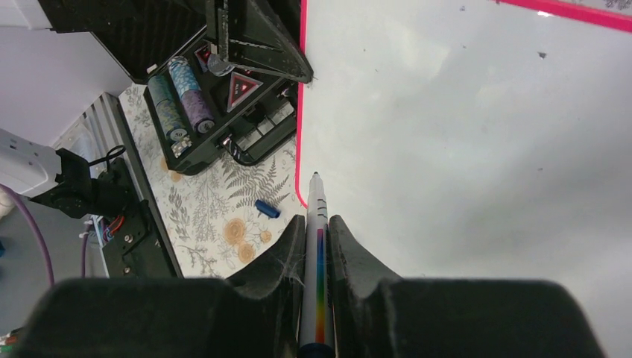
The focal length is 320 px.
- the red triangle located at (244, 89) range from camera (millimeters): 494
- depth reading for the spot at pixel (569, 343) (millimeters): 30
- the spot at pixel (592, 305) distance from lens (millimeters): 216
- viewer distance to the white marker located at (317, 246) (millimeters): 119
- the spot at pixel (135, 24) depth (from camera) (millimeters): 574
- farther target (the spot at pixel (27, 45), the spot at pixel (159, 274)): spot at pixel (27, 45)
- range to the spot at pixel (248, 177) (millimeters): 509
